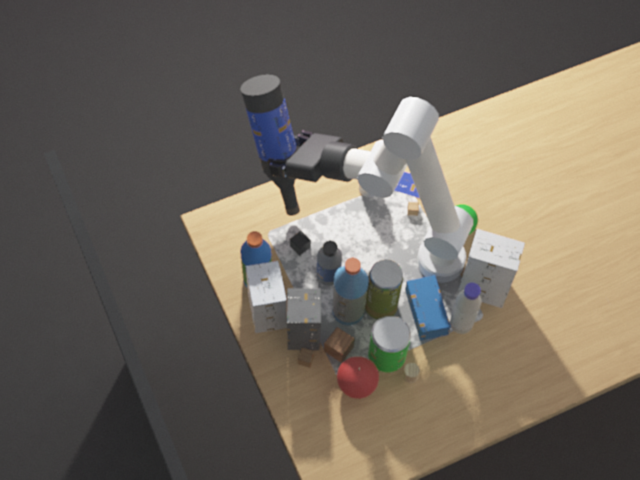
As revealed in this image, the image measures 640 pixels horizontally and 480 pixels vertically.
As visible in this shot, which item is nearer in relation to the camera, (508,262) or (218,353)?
(508,262)

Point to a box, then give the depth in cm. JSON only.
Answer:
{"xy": [266, 296], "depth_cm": 190.8}

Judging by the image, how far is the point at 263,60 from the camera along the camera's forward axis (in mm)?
3124

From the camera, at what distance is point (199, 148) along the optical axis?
2.963 metres

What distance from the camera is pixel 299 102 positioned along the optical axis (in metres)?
3.050

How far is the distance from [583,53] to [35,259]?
1757mm

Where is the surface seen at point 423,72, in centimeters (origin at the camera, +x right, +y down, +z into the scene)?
(31.6, -51.2, 311.4)

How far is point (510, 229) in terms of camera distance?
7.004 ft

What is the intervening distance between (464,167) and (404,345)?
50.3 centimetres

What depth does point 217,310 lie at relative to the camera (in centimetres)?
271.4

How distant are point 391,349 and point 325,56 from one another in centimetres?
147.8

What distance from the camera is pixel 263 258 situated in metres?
1.948

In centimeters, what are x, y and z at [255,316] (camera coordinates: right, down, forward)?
(-12.3, 14.6, 194.0)

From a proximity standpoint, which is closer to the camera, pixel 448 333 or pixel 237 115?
pixel 448 333

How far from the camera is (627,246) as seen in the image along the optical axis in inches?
83.49

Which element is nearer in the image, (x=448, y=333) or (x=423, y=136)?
(x=423, y=136)

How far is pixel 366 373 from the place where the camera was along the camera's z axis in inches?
74.63

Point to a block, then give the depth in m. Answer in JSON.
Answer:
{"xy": [306, 357], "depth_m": 1.958}

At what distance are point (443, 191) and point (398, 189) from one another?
322 millimetres
